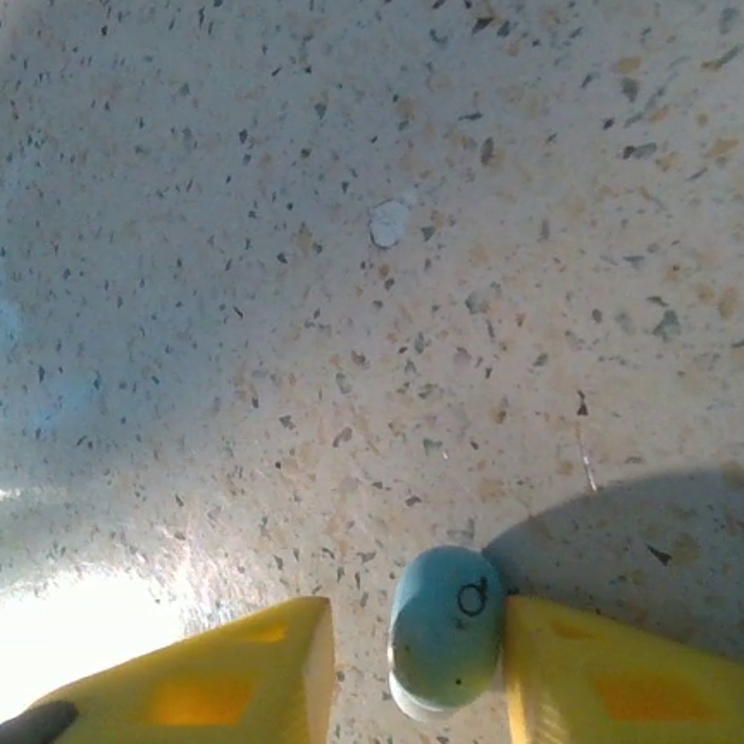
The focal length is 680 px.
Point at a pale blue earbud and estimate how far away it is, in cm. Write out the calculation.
Pixel: (450, 629)
Edges: (441, 717), (451, 546)
Apparent size = sqrt((451 - 441)**2 + (717 - 546)**2) = 171 px
True size ~ 2.3 cm
Depth = focal length * true size / apparent size = 680 * 2.3 / 171 = 9.1 cm
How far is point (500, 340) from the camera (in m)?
0.10
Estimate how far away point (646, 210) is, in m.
0.09
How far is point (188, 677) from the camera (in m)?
0.07
